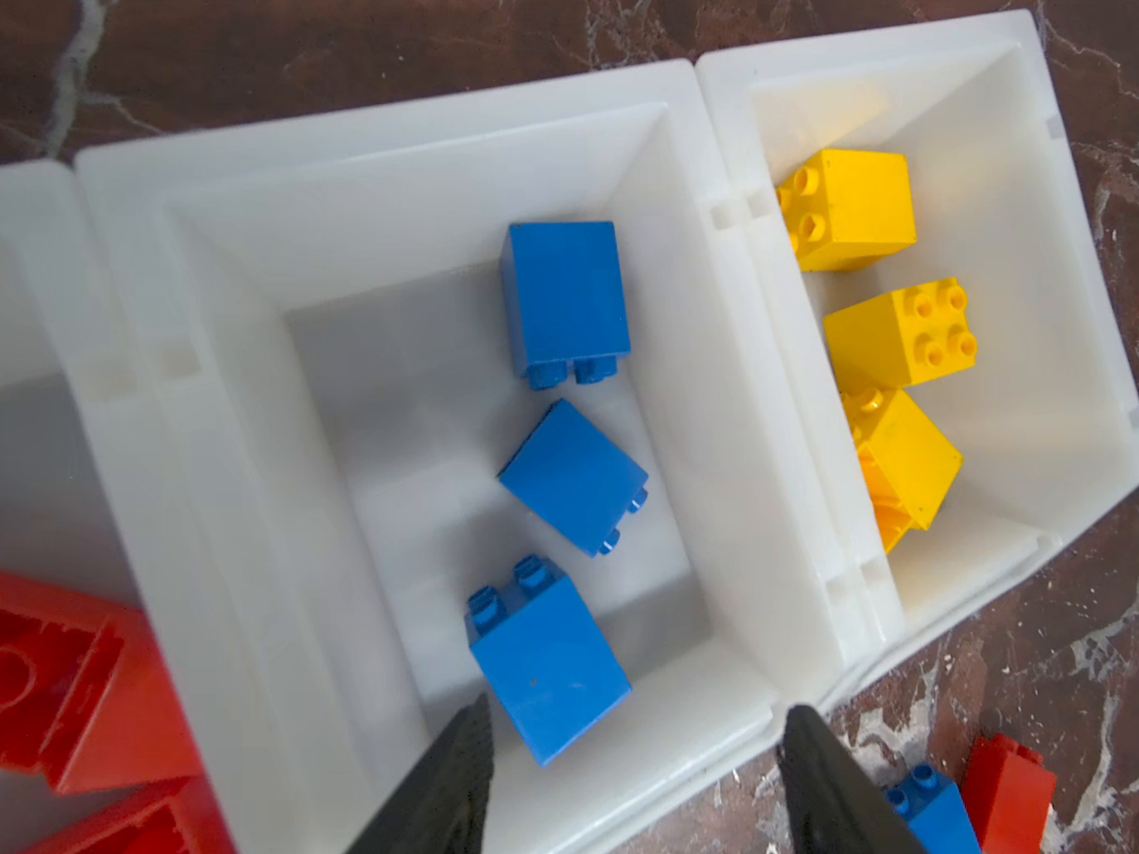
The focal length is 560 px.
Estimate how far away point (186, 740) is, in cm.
13.4
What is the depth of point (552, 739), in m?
0.153
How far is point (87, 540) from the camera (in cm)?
14.9
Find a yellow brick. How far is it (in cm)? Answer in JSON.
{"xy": [847, 196], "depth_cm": 19.8}
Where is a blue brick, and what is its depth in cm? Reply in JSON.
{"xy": [570, 475], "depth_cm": 17.6}
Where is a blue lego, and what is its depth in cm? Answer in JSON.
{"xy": [537, 641], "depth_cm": 15.3}
